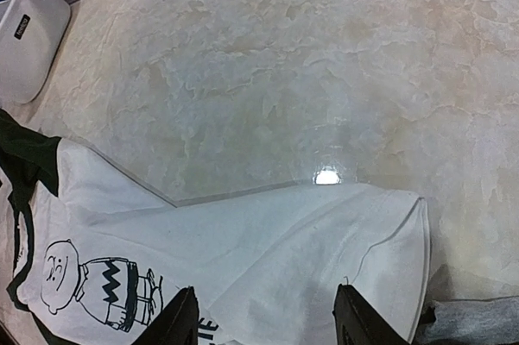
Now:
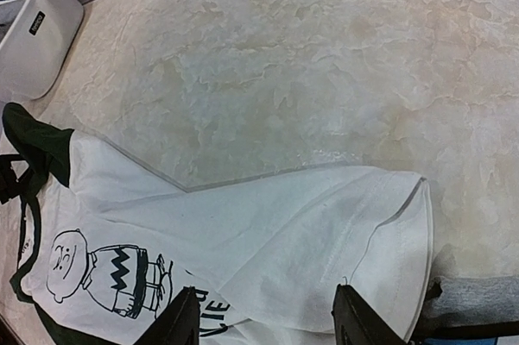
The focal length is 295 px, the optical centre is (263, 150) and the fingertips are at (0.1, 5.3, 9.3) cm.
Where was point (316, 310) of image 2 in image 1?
[305, 334]
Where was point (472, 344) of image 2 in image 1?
out of view
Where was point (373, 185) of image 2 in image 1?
[367, 207]
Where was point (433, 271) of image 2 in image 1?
[427, 294]
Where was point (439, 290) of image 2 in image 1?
[433, 317]
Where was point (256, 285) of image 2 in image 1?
[245, 307]
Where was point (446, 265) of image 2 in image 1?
[442, 286]
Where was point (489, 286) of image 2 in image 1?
[485, 311]
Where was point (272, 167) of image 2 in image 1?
[261, 182]
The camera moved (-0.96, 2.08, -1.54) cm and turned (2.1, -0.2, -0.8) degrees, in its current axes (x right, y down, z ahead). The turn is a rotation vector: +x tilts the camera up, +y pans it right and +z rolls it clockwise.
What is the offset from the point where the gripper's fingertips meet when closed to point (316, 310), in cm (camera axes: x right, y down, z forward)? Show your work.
Same point in image 1: (305, 334)
Lens distortion: too large to triangulate
Depth ≈ 20.0 cm
Right of the camera ≈ 4.1 cm
Down from the camera ≈ 12.2 cm
From the fingertips = (right, down, depth) − fingertips = (4.1, 12.2, 20.0) − (0.1, 5.3, 9.3) = (4.0, 6.9, 10.7) cm
Between the fingers? no
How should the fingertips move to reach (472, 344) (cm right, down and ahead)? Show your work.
Same point in image 1: out of view, so can't triangulate
Depth ≈ 13.1 cm
Right of the camera ≈ 13.9 cm
Down from the camera ≈ 12.9 cm
From the fingertips = (right, down, depth) − fingertips = (13.9, 12.9, 13.1) − (0.1, 5.3, 9.3) = (13.8, 7.6, 3.8) cm
Between the fingers? no
